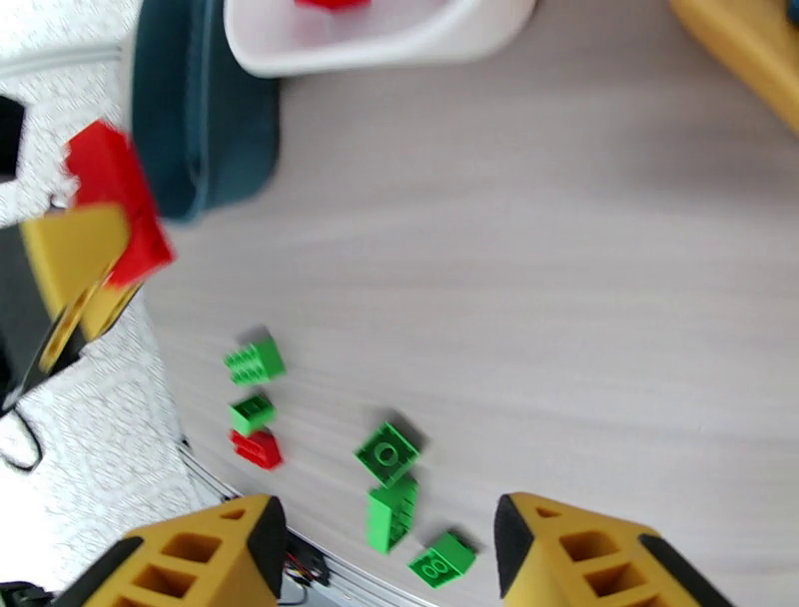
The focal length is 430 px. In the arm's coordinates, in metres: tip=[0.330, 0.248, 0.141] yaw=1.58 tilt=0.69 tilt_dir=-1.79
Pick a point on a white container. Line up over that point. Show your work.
White container: at (276, 36)
Going straight down, the gripper lands at: (575, 341)
Offset right in the image ≈ -0.148 m
Offset up in the image ≈ 0.154 m
Image right, in the arm's axes = (cos(yaw), sin(yaw)) = (cos(1.58), sin(1.58)) = (-0.009, 1.000)
Image up, in the arm's axes = (-sin(yaw), cos(yaw)) = (-1.000, -0.009)
Move = offset right * image right + offset up * image up = -0.148 * (-0.009, 1.000) + 0.154 * (-1.000, -0.009) = (-0.153, -0.149) m
Goal = tip + move = (0.330, 0.248) + (-0.153, -0.149) = (0.177, 0.099) m
Distance to move = sqrt((-0.153)^2 + (-0.149)^2) = 0.214 m
Lined up before the move (within 0.02 m)? 0.214 >= 0.02, so no
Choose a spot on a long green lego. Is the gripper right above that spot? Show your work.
Long green lego: at (393, 504)
Going straight down, the gripper lands at: (575, 341)
Offset right in the image ≈ -0.089 m
Offset up in the image ≈ -0.133 m
Image right, in the arm's axes = (cos(yaw), sin(yaw)) = (cos(1.58), sin(1.58)) = (-0.009, 1.000)
Image up, in the arm's axes = (-sin(yaw), cos(yaw)) = (-1.000, -0.009)
Move = offset right * image right + offset up * image up = -0.089 * (-0.009, 1.000) + (-0.133) * (-1.000, -0.009) = (0.134, -0.088) m
Goal = tip + move = (0.330, 0.248) + (0.134, -0.088) = (0.464, 0.160) m
Distance to move = sqrt(0.134^2 + (-0.088)^2) = 0.160 m
Lined up (within 0.02 m)? 0.160 >= 0.02, so no
